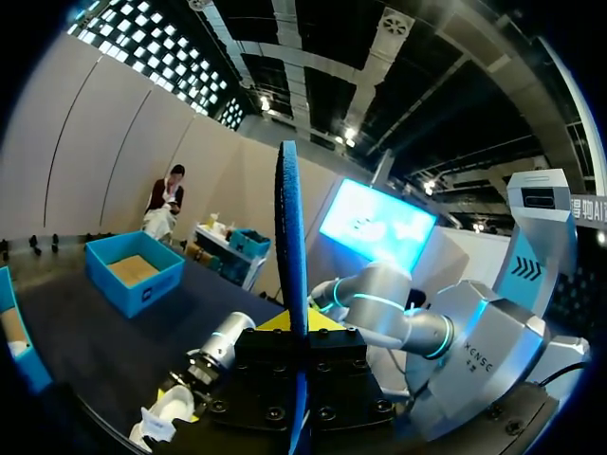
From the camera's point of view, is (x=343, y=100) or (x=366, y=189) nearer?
(x=366, y=189)

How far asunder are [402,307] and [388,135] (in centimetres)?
571.4

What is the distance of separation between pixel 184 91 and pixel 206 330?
20.890 feet

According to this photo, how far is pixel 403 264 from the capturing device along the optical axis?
1.649m

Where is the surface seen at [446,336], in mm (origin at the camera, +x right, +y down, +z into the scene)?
(363, 262, 358)

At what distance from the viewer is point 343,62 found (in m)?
2.967

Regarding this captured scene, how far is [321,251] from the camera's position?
2.301 meters

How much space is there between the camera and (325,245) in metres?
2.289

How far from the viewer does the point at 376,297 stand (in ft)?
1.219

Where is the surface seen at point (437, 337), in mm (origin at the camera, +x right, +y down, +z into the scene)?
(333, 259, 358)

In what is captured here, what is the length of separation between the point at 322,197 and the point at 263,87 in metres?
5.105

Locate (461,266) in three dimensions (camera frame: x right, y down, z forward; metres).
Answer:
(2.220, 0.483, 2.117)

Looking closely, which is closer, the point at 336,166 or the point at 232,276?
the point at 232,276

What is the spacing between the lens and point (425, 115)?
333.8 cm

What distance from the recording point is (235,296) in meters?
1.002

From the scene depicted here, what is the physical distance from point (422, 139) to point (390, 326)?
17.855 ft

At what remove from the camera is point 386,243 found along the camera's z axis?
1763mm

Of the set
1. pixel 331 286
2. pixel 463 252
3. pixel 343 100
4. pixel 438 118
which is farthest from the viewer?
pixel 343 100

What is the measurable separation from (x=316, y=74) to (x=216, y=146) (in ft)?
10.812

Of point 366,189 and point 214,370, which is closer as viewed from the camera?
point 214,370

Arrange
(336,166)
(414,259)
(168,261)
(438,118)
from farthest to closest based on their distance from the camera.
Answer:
(336,166)
(438,118)
(414,259)
(168,261)

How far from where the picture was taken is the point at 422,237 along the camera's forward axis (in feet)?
5.140

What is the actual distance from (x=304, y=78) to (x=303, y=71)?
244mm
